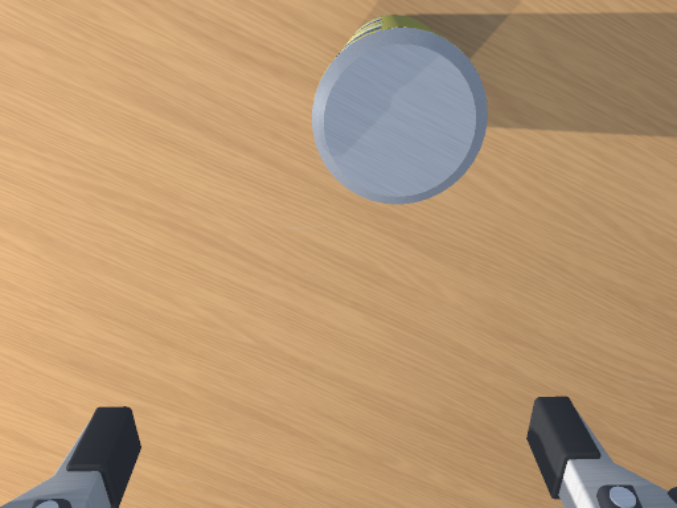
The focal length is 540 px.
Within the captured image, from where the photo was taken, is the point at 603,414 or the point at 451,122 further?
the point at 603,414

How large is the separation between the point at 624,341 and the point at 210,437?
0.292 meters

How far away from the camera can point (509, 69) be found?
0.909 ft

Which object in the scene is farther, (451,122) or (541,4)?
(541,4)

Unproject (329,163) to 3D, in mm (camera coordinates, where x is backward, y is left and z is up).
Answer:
(-169, 3, 28)

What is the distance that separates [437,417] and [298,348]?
10.9 centimetres

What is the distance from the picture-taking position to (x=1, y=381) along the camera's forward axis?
1.290 ft

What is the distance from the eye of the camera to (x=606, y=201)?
0.303 metres

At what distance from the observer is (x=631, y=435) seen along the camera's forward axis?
0.371 metres

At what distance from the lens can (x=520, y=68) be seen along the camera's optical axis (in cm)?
27.7

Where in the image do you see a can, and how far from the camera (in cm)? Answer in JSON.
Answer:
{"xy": [399, 113], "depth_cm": 15.9}

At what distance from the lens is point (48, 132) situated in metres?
0.310

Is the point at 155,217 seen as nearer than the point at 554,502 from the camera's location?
Yes

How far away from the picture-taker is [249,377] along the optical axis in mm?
375

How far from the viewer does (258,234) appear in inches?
12.90

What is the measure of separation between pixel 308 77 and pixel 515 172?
0.407 ft

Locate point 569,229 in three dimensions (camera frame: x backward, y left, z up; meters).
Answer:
(-0.311, -0.133, 0.014)

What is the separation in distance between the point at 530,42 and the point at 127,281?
0.274 m
